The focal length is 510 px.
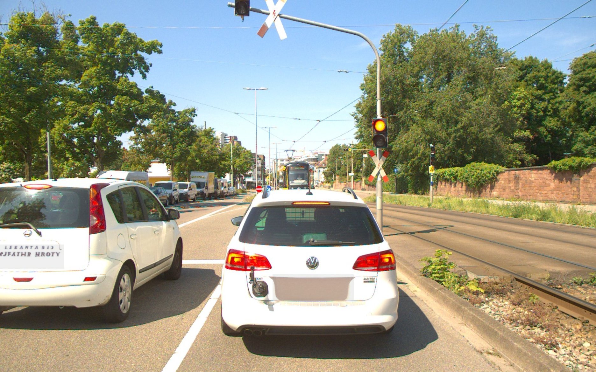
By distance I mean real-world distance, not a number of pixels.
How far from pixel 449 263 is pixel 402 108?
163 feet

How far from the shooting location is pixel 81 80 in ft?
103

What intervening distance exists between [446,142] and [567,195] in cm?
3095

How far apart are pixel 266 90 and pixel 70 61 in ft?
82.8

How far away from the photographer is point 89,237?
18.3ft

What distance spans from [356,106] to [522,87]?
31.4m

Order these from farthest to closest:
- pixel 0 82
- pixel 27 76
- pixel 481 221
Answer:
pixel 27 76, pixel 0 82, pixel 481 221

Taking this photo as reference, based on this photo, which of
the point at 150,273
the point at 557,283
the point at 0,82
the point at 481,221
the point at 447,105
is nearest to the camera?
the point at 150,273

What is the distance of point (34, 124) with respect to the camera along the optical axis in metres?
23.7

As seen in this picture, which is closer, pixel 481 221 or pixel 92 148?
pixel 481 221

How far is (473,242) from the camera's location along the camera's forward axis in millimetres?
11865

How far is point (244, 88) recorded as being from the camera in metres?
48.7

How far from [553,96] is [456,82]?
3665cm

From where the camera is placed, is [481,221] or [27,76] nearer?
[481,221]

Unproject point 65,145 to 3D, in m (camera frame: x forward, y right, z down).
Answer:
(30.42, -13.73, -2.29)

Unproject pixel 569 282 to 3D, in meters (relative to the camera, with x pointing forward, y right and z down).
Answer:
(7.78, 4.11, 1.40)

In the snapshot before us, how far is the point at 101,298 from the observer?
17.2 feet

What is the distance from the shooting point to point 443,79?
5313cm

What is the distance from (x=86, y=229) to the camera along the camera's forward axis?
529 centimetres

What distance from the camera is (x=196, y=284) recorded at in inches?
310

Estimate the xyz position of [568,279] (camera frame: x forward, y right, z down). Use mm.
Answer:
(7879, 4149, 1363)

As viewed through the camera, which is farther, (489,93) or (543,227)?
(489,93)

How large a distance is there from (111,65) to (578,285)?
32130 mm
